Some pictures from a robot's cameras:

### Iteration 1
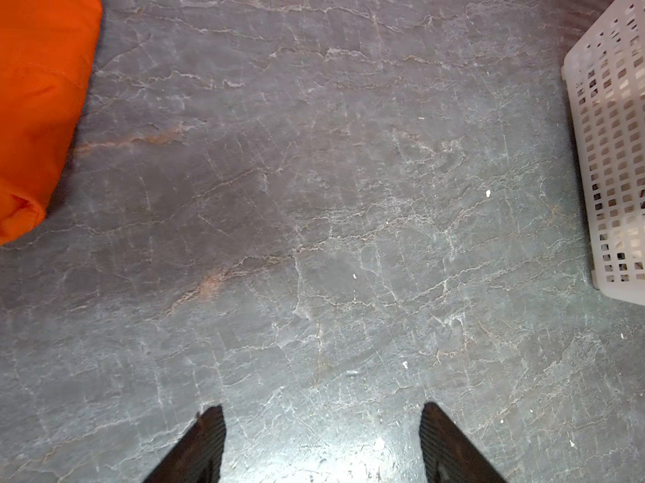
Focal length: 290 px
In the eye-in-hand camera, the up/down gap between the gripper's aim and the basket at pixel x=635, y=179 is 1.0 inches up.
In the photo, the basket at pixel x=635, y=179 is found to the right of the gripper.

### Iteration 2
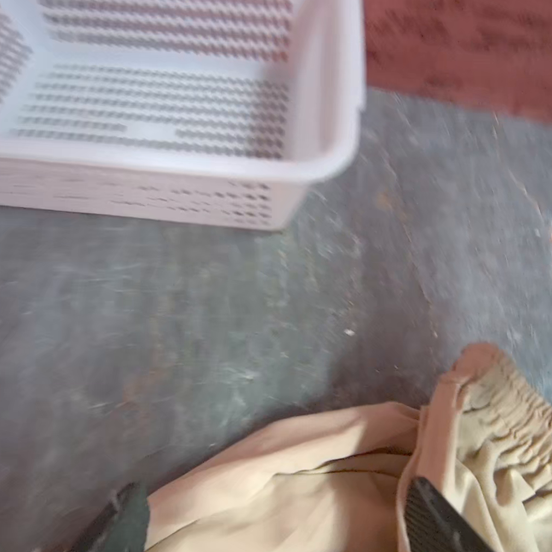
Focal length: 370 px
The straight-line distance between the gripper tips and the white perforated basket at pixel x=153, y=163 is 6.8 inches.
